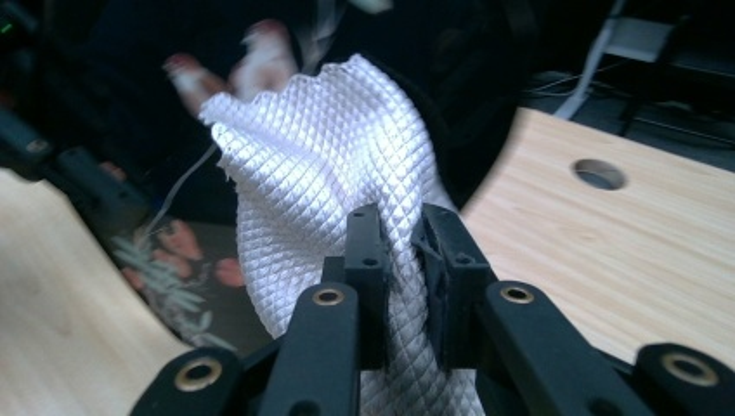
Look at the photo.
how far away is the quilted cloth located at column 319, row 146 from the camera in this shot
Measure in cm. approximately 11.9 centimetres
What distance is there between the tray located at column 175, row 252 and the quilted cloth located at column 319, row 146, in cm? approximately 11.0 centimetres
Of the two, the tray located at column 175, row 252 and the spot at column 631, row 169, which one is farther back? the spot at column 631, row 169
For the log: distance between the spot at column 66, row 394 and the spot at column 290, row 240, in cm? approximately 19.5 centimetres
